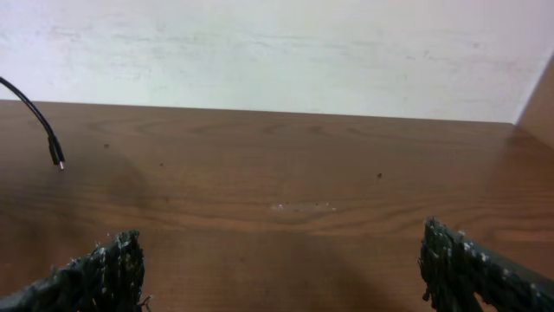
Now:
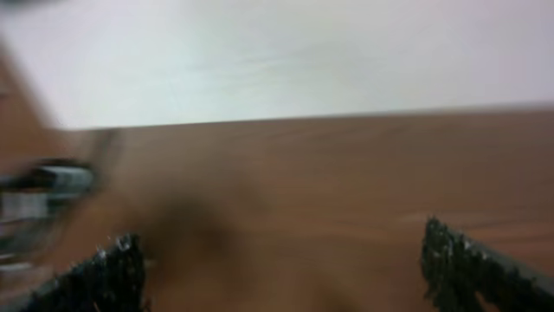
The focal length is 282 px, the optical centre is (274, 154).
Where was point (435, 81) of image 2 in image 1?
[302, 90]
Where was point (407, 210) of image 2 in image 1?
[267, 204]
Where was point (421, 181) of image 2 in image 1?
[282, 178]
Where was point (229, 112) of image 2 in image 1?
[90, 95]
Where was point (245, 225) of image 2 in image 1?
[95, 226]
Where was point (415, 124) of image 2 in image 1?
[284, 126]
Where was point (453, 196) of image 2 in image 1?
[306, 191]
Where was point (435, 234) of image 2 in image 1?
on the gripper
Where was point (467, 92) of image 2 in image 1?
[326, 102]
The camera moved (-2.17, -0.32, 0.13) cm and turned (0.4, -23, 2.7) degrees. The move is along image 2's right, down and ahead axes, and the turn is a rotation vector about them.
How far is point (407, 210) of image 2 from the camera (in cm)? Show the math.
Same point in image 1: (267, 204)
Lens distortion: small
With the camera's turn undone = (267, 204) rotated by (-0.4, 23, -2.7) degrees = (388, 207)
Disparity in x = 388 − 407 = -19 px
Pixels from centre = 388 − 274 = 114 px
Depth = (focal length × move right − pixels from centre × move ahead) ÷ disparity = (282 × (-2.17) − 114 × 0.13) ÷ (-19) = (-611.94 − 14.82) ÷ (-19) = -626.76 ÷ (-19) = 33.0 cm
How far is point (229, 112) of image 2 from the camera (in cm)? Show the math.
Same point in image 1: (90, 95)
Lens distortion: small
With the camera's turn undone = (90, 95) rotated by (-0.4, 23, -2.7) degrees = (222, 111)
Disparity in x = 222 − 229 = -7 px, too small to triangulate
Depth ≈ 69.2 cm
